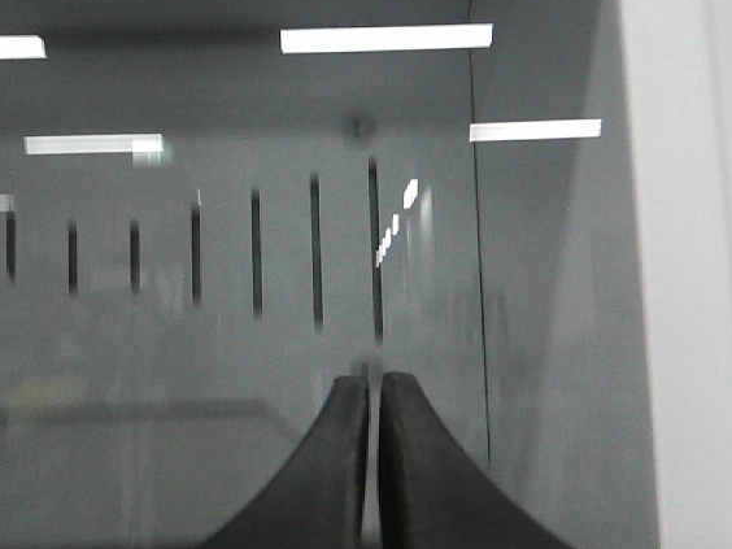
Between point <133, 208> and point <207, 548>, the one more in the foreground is point <207, 548>.
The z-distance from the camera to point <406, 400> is 11cm.
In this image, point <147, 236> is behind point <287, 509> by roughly 108cm.
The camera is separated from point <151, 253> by 104cm.
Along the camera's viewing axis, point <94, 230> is 106cm out.
